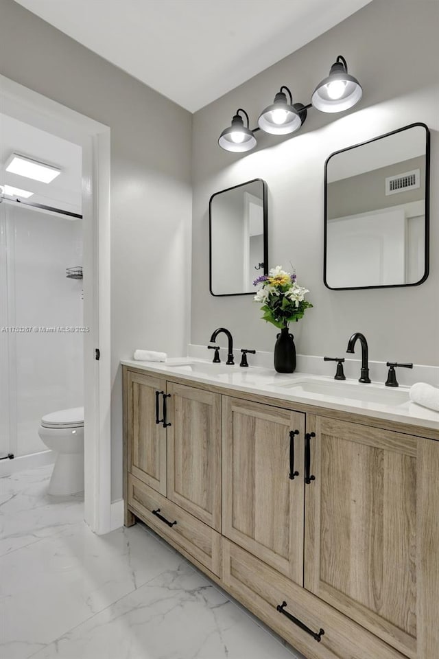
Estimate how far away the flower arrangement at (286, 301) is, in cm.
178.2
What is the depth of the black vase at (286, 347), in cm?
182.4
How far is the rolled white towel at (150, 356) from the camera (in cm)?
212.5
